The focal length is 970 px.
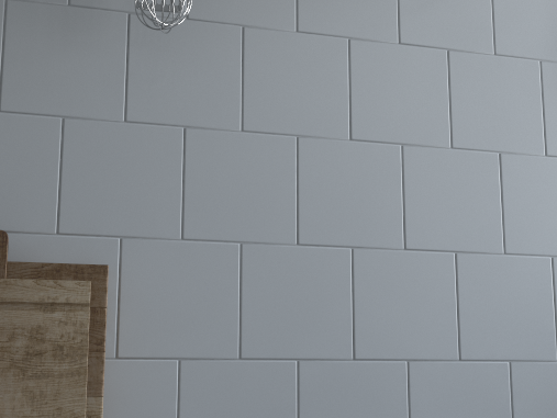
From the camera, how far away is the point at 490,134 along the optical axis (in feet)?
5.06

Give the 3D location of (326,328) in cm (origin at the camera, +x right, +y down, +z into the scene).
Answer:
(7, 17, 141)

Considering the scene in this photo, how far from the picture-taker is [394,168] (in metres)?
1.49

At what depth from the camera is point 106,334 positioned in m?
1.31

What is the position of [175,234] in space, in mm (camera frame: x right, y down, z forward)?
(-144, 36, 1391)

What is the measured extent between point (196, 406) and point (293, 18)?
0.60 meters

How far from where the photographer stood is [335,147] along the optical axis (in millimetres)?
1476

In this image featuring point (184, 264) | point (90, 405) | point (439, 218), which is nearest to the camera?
point (90, 405)

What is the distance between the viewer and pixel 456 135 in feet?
5.02

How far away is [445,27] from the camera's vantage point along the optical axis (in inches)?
61.7

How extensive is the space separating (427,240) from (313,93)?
0.28 metres

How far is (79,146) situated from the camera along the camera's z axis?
1390mm

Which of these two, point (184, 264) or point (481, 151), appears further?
point (481, 151)

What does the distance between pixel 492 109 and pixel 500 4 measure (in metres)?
0.19

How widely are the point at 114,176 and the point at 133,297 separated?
6.8 inches

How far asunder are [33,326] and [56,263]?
0.11 m

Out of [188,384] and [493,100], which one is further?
[493,100]

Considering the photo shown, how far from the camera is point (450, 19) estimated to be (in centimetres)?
157

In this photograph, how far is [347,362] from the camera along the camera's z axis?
55.3 inches

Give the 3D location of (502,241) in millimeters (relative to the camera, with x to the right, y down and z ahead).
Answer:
(351, 52, 1504)

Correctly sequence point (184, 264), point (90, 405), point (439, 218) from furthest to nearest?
point (439, 218) → point (184, 264) → point (90, 405)

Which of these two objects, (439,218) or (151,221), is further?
(439,218)

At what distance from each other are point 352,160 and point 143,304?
0.38 metres
